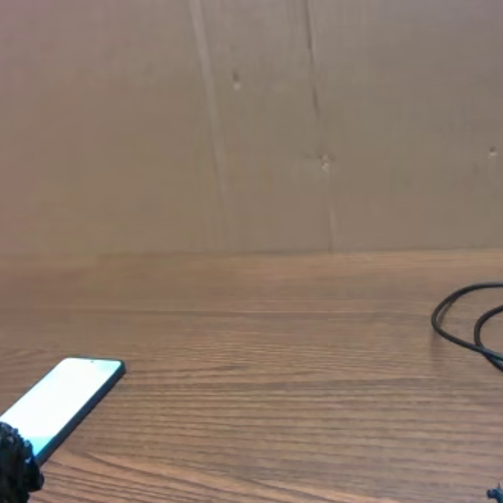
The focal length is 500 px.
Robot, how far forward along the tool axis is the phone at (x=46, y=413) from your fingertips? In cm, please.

25.6

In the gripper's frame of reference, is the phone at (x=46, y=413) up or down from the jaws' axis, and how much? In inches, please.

down by 8.3

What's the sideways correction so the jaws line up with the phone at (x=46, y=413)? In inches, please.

left by 7.7

